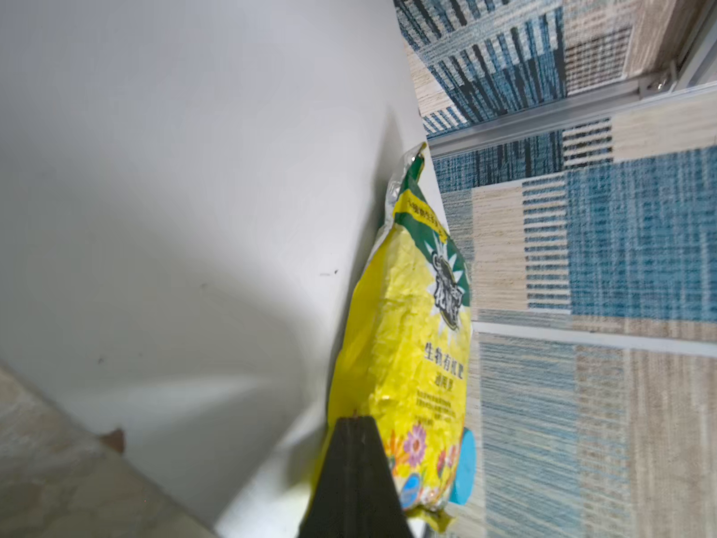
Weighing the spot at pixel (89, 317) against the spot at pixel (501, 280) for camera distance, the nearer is the spot at pixel (89, 317).
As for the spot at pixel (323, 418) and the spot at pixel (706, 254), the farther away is the spot at pixel (706, 254).
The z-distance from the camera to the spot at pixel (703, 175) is 0.406 m.
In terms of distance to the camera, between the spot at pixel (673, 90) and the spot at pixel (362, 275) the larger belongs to the spot at pixel (673, 90).
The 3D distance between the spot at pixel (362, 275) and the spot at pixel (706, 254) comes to 0.552 m.
